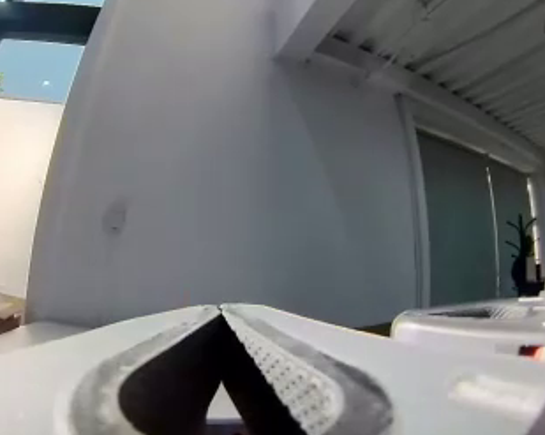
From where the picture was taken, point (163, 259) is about 1.17 metres away.
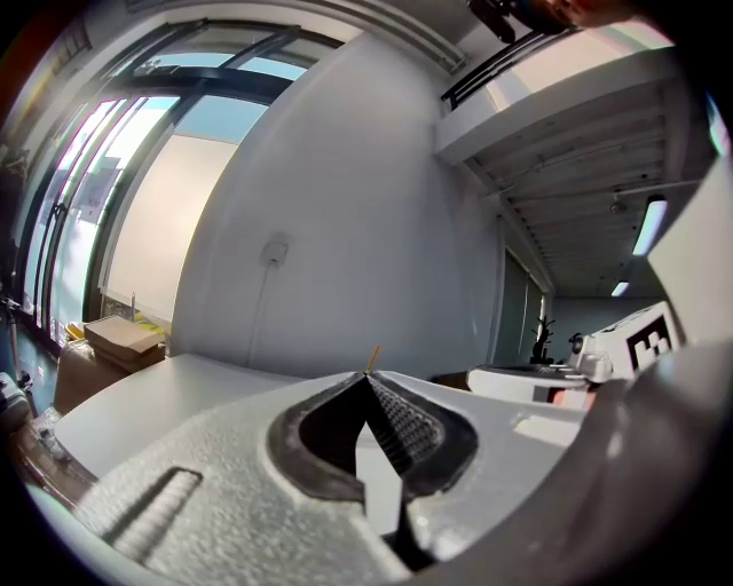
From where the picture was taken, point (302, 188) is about 0.73 metres away.
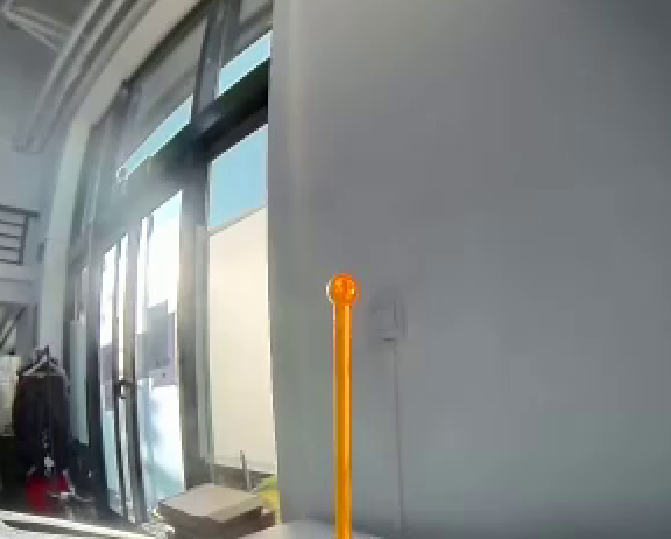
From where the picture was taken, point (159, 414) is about 1.87 metres away.
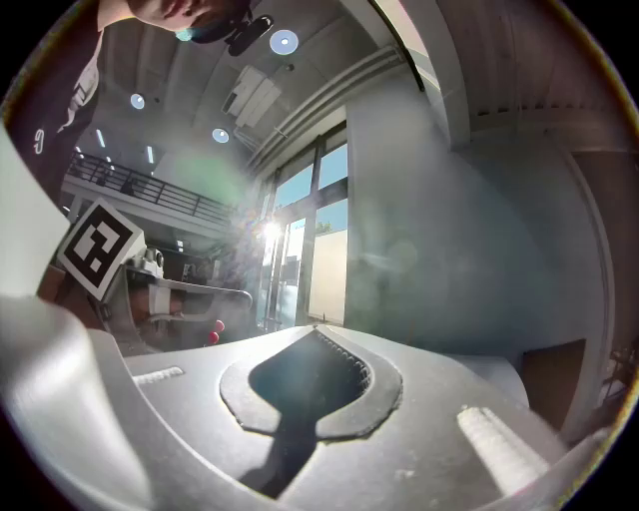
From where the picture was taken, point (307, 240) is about 2.44 metres away.
